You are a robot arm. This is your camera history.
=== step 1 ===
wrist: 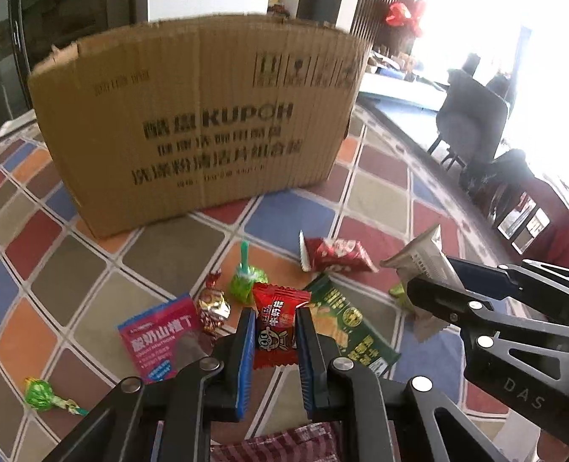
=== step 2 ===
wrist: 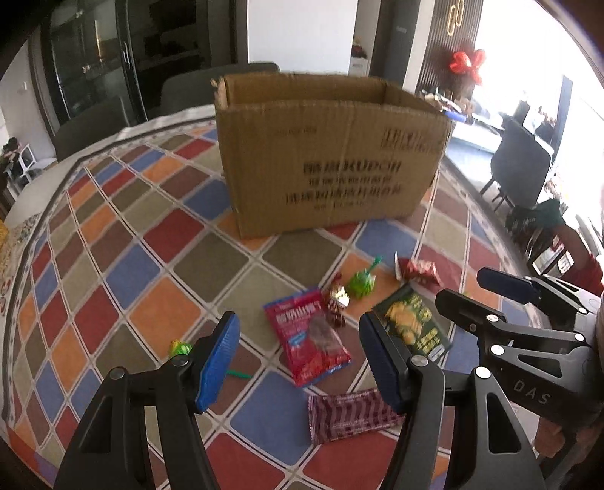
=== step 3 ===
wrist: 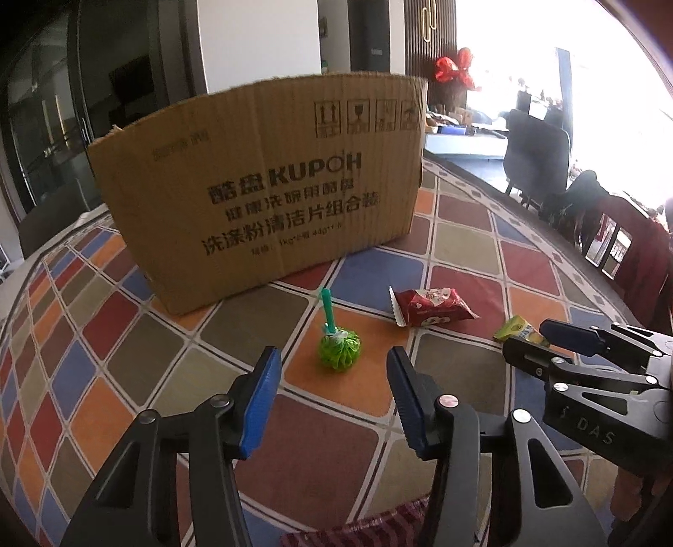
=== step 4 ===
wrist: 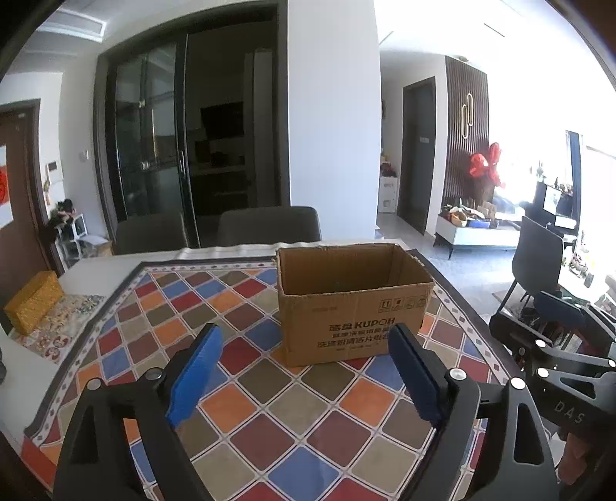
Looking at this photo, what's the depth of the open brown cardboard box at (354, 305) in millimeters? approx. 309 mm
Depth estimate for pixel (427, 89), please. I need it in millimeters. approx. 2137 mm
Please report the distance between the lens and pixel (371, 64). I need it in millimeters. approx. 1080 mm
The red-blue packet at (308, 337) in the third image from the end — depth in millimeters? approx. 186 mm
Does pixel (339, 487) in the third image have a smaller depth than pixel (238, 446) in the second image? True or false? true
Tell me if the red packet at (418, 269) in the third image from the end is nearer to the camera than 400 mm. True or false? true
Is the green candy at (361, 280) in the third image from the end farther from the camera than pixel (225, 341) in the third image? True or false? true
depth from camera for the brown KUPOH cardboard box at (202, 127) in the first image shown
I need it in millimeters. approx. 152 mm
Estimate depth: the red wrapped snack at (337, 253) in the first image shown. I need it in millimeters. approx. 190 mm
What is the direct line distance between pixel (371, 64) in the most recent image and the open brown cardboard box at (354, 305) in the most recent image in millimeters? approx. 1570 mm
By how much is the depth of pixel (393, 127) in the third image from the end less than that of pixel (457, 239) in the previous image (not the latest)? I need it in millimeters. 76 mm
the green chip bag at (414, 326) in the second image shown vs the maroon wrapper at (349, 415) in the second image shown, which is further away the green chip bag
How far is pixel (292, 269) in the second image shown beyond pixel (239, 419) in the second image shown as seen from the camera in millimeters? approx. 84 mm
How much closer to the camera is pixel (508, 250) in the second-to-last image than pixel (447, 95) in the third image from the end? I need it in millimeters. 1418 mm
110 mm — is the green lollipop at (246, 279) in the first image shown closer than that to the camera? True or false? false
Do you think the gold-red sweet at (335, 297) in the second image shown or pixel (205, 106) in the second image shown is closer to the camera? the gold-red sweet at (335, 297) in the second image shown
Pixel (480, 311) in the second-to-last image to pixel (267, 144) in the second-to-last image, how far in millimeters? approx. 189 mm
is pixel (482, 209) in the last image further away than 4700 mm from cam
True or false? false
